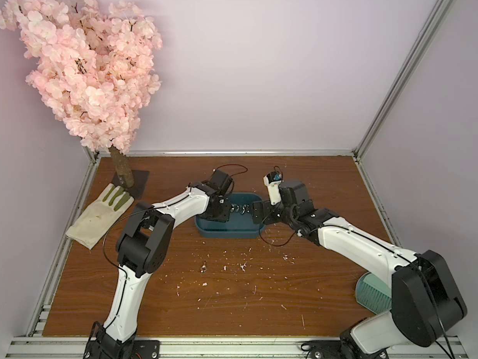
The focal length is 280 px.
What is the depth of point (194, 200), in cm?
69.5
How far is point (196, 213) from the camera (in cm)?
72.1
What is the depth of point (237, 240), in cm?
97.4
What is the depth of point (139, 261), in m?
0.567
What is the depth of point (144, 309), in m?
0.833
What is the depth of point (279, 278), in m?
0.885
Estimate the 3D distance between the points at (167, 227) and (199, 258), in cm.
40.7
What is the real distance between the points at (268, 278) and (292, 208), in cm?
32.3
